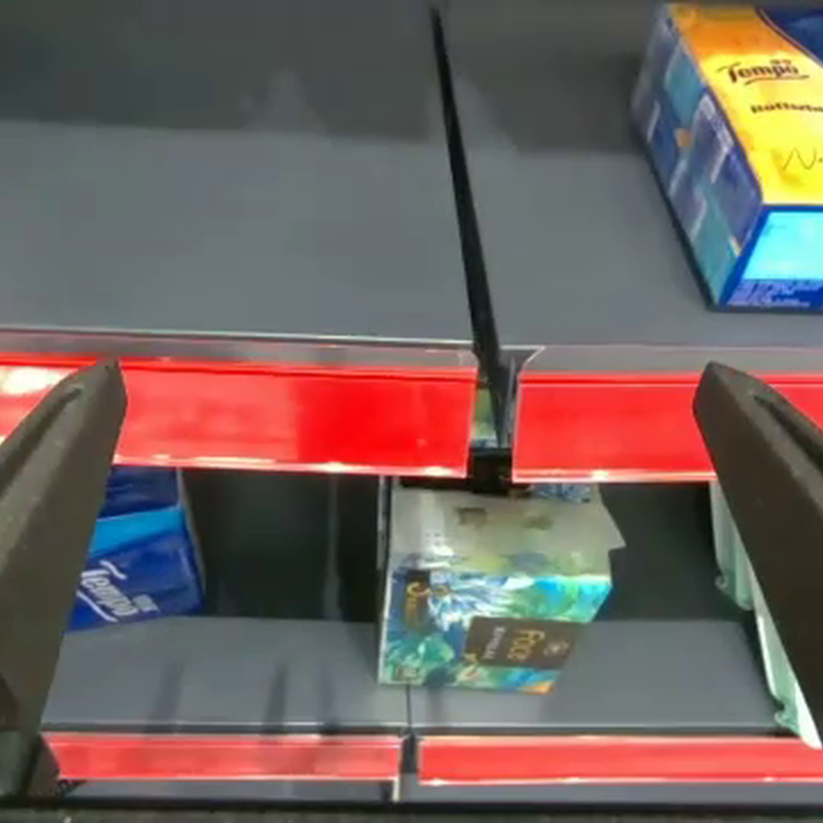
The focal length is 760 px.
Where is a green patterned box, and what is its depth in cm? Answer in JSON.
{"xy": [497, 593], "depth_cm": 46.0}
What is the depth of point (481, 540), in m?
0.453
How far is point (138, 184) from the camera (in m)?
0.315
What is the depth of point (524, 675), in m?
0.567
